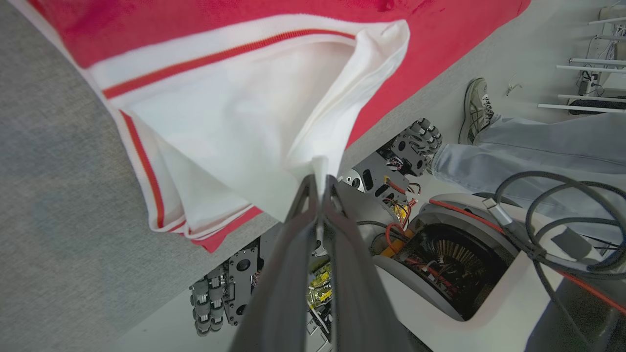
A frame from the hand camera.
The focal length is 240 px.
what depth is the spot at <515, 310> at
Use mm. 197 millimeters
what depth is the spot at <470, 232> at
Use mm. 298 millimeters
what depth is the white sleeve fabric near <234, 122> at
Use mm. 130 millimeters
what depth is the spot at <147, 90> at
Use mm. 103 millimeters
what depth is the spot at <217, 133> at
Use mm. 128 millimeters
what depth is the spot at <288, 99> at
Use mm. 142 millimeters
